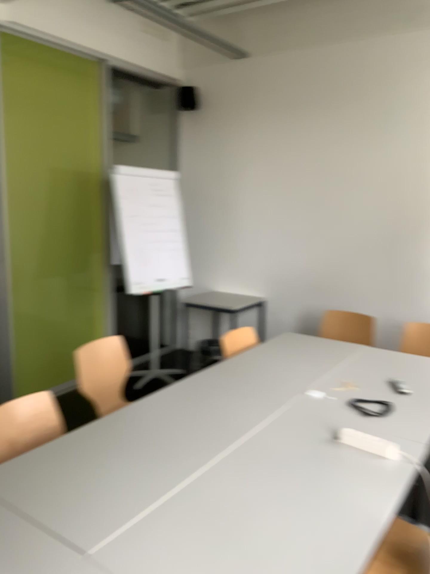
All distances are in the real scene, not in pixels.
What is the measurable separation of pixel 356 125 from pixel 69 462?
11.9 ft

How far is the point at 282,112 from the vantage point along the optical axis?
180 inches

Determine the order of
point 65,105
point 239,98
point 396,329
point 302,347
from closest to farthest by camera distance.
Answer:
point 302,347
point 65,105
point 396,329
point 239,98

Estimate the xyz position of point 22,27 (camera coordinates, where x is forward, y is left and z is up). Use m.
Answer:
(3.47, 1.38, 1.82)

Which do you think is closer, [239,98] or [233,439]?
[233,439]

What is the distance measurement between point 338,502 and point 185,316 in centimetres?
317

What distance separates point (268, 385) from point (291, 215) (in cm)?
253

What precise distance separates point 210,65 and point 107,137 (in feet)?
4.65

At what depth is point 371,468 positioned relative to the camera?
169cm

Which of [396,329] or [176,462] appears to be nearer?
[176,462]

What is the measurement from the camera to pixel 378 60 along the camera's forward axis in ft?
13.2

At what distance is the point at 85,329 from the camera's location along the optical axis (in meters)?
4.36

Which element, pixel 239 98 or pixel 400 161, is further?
pixel 239 98

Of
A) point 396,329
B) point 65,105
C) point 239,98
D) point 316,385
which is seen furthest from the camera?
point 239,98

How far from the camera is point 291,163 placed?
15.1 ft

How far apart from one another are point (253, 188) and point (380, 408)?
3072 millimetres

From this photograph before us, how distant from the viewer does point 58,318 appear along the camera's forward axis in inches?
161

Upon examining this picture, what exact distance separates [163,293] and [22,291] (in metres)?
1.16

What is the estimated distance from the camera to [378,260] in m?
4.23

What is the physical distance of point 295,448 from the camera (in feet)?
6.00

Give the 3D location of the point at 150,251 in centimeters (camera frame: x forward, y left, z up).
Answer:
(410, 54, 25)

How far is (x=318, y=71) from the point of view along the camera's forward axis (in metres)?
4.34

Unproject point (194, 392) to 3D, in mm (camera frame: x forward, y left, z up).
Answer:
(2338, 93, -541)
